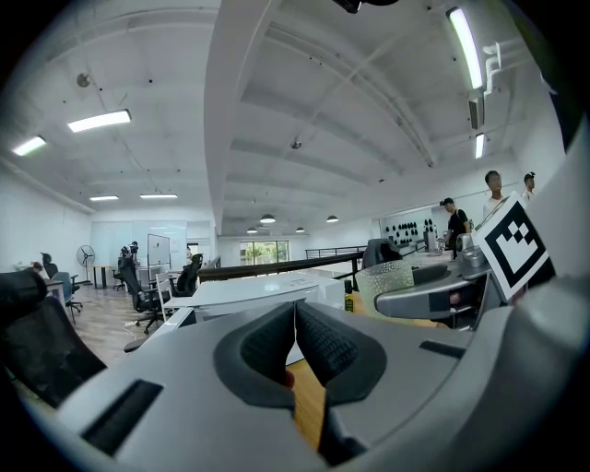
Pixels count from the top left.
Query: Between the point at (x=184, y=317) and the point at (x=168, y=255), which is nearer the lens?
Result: It's the point at (x=184, y=317).
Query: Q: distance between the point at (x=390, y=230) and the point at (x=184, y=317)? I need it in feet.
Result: The distance is about 30.6 ft.
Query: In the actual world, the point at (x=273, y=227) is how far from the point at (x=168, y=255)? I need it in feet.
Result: The distance is about 18.3 ft.
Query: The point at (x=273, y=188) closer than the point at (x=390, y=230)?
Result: Yep
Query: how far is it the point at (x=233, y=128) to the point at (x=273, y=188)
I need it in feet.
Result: Roughly 11.1 ft in a straight line.
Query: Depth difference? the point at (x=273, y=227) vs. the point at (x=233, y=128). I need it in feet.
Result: 17.1 ft.
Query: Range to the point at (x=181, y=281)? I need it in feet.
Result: I'd say 8.6 ft.
